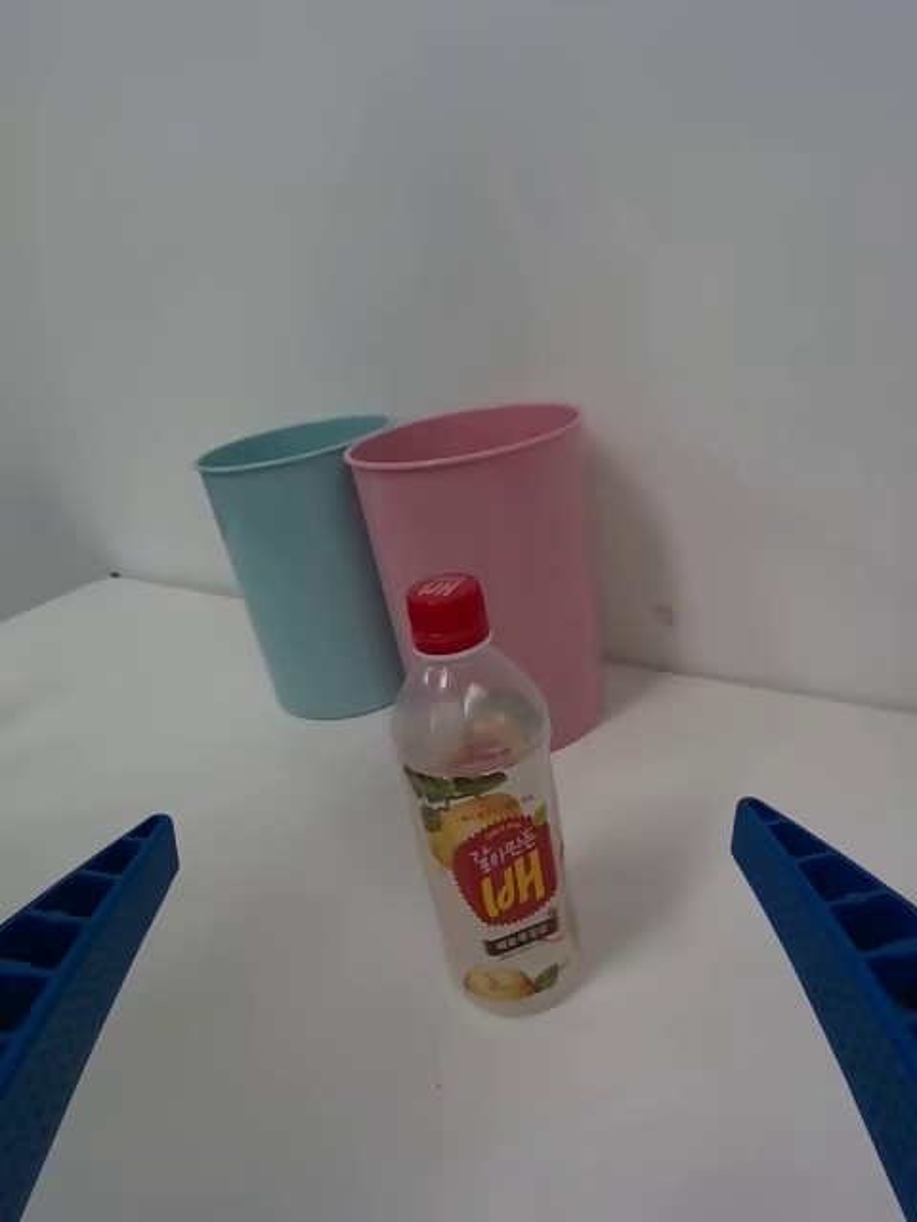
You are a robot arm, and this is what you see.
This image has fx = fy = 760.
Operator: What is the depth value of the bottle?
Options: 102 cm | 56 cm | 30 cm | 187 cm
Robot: 30 cm
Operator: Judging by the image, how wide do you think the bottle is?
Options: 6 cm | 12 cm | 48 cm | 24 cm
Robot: 6 cm
